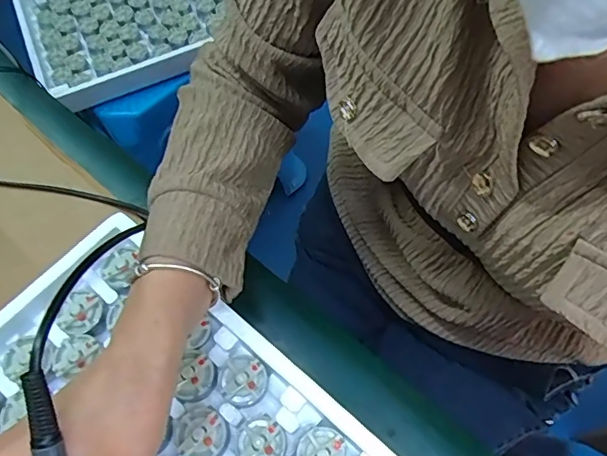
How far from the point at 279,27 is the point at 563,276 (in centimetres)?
21.4

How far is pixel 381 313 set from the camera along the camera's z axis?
0.546 m

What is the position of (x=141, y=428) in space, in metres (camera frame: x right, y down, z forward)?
(-0.076, 0.094, 0.240)

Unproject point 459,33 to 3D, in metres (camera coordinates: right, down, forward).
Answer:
(0.067, -0.083, 0.219)

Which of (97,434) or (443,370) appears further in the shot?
(443,370)

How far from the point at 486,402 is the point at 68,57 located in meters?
0.752

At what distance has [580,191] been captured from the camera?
0.220 metres

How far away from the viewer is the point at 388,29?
24.5 centimetres

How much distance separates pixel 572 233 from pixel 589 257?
12 millimetres

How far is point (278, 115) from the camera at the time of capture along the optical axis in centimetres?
38.3

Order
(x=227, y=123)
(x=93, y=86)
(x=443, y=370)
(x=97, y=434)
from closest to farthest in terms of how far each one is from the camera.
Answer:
(x=97, y=434), (x=227, y=123), (x=443, y=370), (x=93, y=86)

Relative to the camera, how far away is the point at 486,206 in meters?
0.266

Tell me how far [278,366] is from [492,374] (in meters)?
0.259

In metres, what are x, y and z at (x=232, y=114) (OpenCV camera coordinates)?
(-0.049, -0.077, 0.351)

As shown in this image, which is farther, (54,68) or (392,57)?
(54,68)

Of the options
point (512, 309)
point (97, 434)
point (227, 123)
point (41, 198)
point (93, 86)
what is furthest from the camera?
point (93, 86)

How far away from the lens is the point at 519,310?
385mm

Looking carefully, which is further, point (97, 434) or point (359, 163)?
point (359, 163)

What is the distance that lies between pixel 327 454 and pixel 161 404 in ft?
0.361

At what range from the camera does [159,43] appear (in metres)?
0.806

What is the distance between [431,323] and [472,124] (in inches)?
10.07

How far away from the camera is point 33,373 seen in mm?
214

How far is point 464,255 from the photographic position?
40.8 cm
